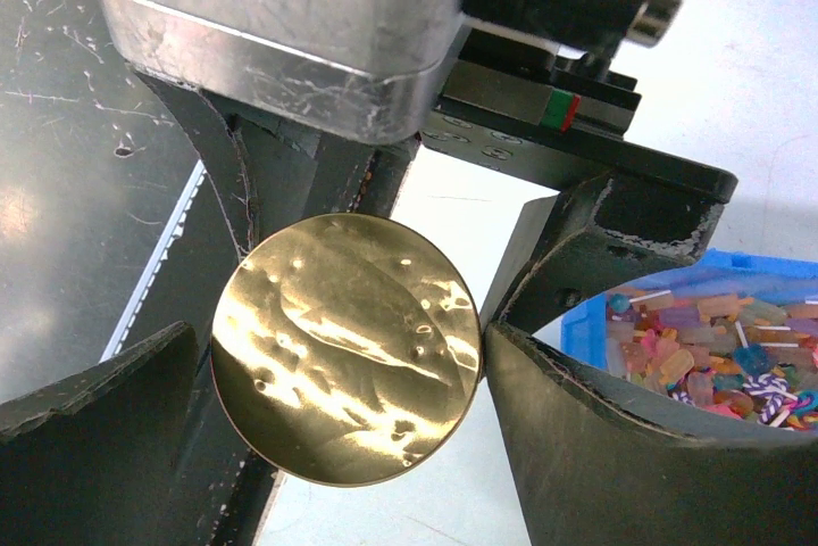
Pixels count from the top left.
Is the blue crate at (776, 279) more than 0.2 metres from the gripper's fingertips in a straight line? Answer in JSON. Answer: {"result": true}
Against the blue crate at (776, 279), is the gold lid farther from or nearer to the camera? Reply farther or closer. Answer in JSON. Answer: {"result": "closer"}
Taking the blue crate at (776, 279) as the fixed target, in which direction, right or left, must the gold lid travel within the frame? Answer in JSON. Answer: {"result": "right"}
